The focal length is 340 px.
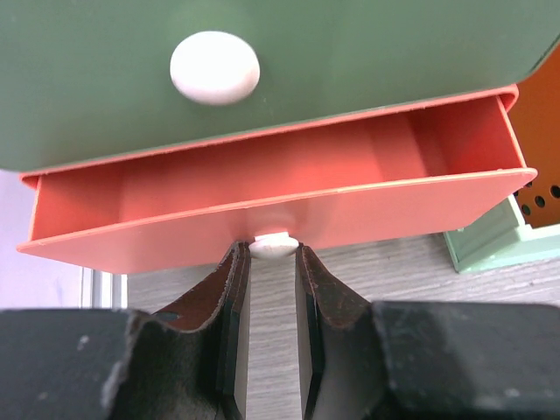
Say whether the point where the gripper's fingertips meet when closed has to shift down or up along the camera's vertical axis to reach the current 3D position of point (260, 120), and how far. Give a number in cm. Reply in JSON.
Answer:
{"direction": "up", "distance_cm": 4.7}

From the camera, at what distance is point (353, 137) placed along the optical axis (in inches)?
7.38

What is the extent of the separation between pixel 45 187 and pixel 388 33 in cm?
14.0

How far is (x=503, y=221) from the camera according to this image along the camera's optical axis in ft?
0.541

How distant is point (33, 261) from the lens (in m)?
0.289

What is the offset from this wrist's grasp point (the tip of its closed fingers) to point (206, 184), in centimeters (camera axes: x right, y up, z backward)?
(-3.7, 3.3, -3.9)

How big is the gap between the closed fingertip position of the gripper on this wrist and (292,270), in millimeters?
107

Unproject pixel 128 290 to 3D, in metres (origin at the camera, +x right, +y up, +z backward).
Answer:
(-0.119, -0.061, -0.267)

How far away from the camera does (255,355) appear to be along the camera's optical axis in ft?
0.775

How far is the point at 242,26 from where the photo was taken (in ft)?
0.256

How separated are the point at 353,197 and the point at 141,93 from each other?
7.2cm

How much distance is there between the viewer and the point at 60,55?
80 mm

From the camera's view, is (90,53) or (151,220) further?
(151,220)

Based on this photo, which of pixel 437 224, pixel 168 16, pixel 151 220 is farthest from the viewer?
pixel 437 224

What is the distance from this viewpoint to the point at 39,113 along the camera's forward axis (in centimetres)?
9.7

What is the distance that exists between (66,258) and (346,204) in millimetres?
113

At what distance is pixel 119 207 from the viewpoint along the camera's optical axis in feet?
0.614

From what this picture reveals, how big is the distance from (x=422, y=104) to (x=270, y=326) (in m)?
0.182

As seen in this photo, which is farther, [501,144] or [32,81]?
[501,144]

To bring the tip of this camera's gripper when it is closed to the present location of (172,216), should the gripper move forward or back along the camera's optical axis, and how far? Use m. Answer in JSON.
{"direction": "back", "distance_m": 0.034}

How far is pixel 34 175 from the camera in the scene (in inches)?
5.46

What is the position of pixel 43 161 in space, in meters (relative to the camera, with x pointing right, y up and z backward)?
(-0.083, 0.018, -0.119)

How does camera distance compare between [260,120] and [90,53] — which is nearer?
[90,53]

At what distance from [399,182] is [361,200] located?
14 millimetres

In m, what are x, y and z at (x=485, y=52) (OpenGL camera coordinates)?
(0.056, 0.043, -0.092)

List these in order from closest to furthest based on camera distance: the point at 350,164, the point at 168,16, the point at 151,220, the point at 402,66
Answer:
the point at 168,16 < the point at 402,66 < the point at 151,220 < the point at 350,164

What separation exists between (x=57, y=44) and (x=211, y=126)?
0.045 metres
